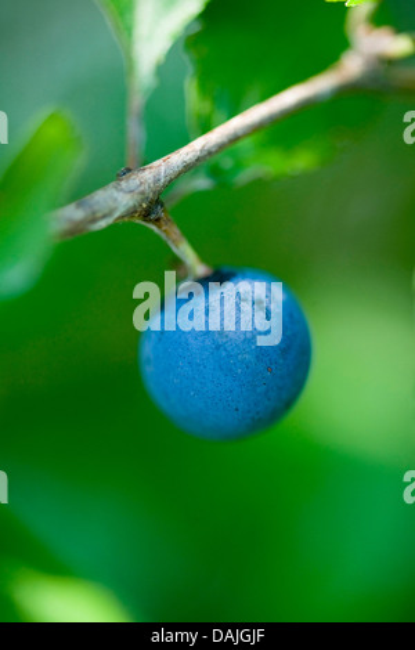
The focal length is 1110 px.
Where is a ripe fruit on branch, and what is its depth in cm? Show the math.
Position in the image: (226, 358)
Edges: (159, 407), (299, 306)
Span in pixels = √((299 − 159)² + (407 − 306)²) = 173 px
Actual span ≈ 1.2 cm
Depth = focal length × actual span / span in pixels = 1110 × 1.2 / 173 = 7.7 cm
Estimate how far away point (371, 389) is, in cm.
11.8
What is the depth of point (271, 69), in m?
0.10
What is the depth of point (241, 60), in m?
0.09
